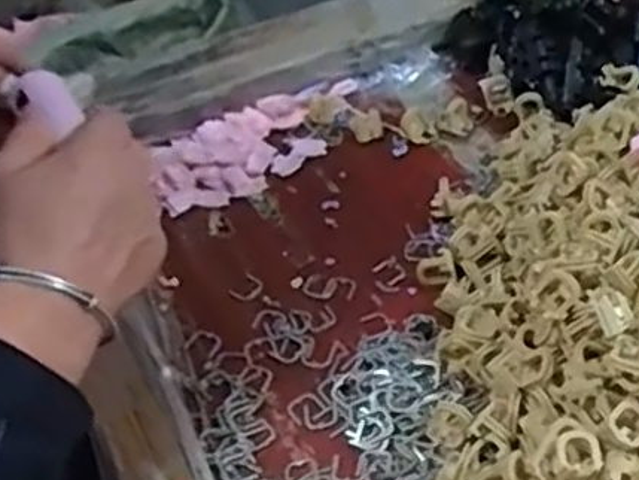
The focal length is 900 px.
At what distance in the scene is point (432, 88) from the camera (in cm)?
73.0

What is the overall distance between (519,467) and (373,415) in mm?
97

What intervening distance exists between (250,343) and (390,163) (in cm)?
18.5

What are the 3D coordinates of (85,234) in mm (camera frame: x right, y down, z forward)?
(-107, 0, 466)

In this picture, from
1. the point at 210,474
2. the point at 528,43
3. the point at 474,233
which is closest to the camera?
the point at 210,474

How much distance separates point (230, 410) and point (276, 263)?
0.111 meters

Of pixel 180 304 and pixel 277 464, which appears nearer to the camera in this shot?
pixel 277 464

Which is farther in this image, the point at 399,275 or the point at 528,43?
the point at 528,43

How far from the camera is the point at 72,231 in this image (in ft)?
1.518

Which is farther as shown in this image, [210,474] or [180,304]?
[180,304]

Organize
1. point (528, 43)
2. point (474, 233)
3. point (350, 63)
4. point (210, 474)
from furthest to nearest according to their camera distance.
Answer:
point (350, 63)
point (528, 43)
point (474, 233)
point (210, 474)

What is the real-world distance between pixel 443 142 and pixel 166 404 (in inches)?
11.04

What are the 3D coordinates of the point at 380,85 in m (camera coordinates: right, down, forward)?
(0.051, -0.119, 0.731)

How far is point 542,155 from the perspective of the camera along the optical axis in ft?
1.933

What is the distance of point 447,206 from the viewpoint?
0.605 m

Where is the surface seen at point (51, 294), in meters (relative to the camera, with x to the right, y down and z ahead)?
(-0.121, 0.027, 0.461)

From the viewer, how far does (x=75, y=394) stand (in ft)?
1.482

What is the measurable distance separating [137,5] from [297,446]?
47.8 centimetres

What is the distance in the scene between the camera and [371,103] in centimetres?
71.0

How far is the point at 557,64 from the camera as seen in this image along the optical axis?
63.5 cm

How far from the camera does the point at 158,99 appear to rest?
0.705 meters

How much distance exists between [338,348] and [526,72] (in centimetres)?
25.0

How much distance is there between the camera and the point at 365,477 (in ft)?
1.585
